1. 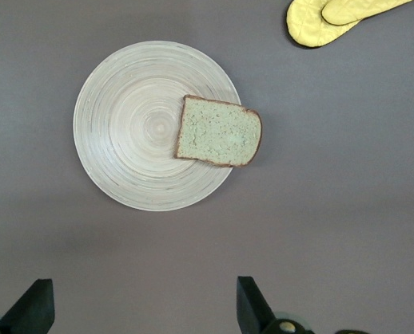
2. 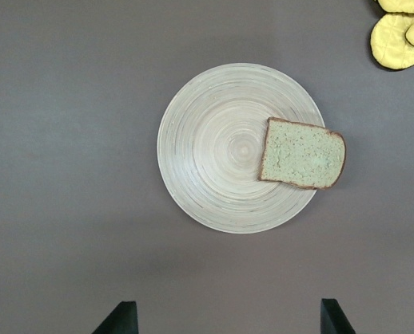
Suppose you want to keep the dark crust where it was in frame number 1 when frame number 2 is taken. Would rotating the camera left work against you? yes
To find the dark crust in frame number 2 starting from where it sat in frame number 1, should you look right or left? right
